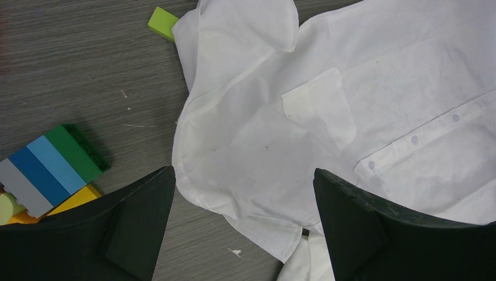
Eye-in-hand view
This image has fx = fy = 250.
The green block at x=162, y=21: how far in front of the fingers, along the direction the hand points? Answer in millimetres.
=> 209 mm
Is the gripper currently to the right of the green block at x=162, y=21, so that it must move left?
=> Yes
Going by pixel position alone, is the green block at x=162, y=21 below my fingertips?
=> No
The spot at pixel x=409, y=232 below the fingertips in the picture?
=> Yes
